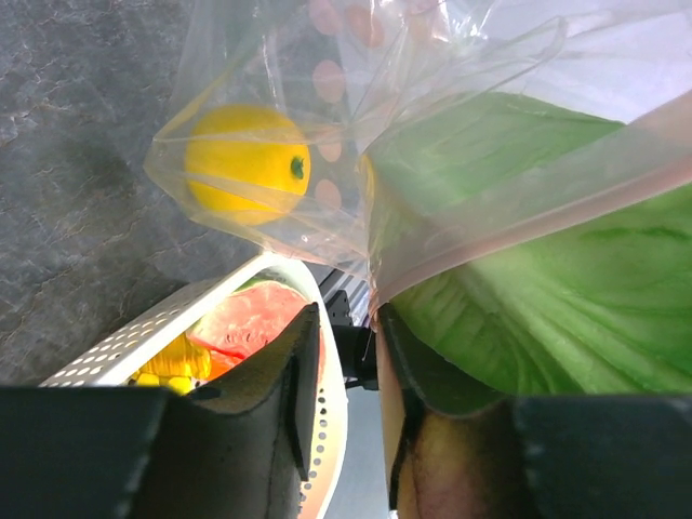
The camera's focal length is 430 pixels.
How far must you still advance to be level with the watermelon slice located at column 251, row 318? No need to be exact. -> About 8 centimetres
Estimate the left/right move needed to align the gripper with the watermelon slice located at column 251, row 318. No need to be exact. -> 7 centimetres left
